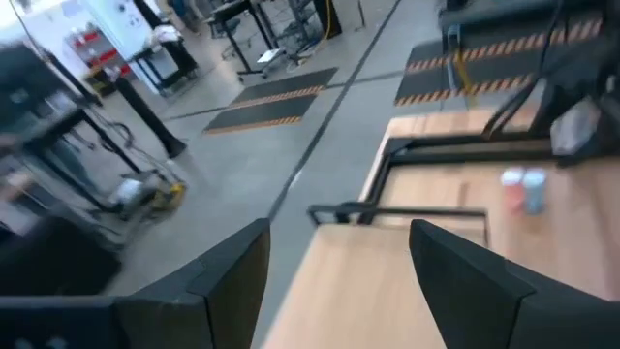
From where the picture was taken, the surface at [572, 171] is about 0.5 metres away.
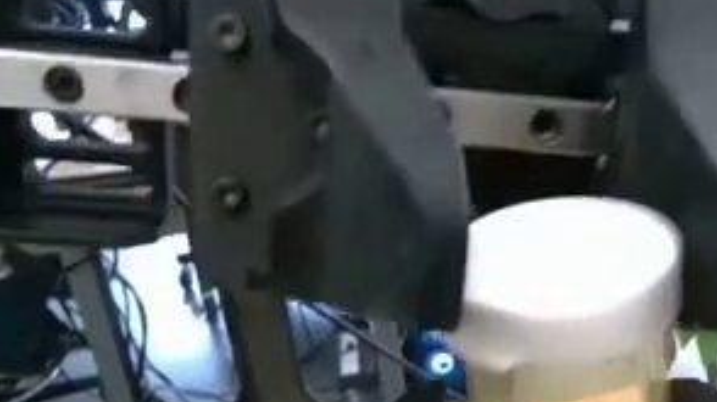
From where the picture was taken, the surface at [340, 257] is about 0.1 metres away.
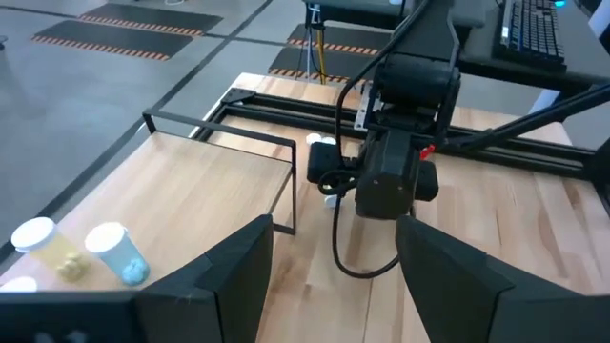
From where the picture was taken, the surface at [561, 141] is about 0.6 metres away.
